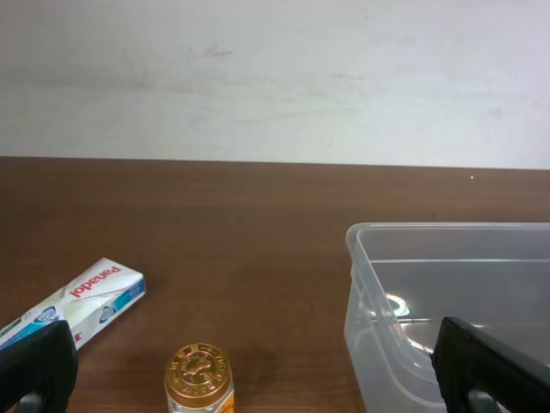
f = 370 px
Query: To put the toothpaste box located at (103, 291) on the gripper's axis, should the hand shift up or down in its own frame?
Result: Down
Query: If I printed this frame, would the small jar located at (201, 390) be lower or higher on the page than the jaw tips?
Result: Lower
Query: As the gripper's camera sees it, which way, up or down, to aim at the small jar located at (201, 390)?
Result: Down
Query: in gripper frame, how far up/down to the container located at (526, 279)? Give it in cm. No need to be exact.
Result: 12cm down
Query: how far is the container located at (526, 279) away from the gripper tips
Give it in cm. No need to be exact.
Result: 32cm
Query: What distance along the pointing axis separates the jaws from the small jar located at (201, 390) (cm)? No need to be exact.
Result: 8cm
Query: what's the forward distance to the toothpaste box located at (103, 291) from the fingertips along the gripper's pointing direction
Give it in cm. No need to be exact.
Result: 18cm
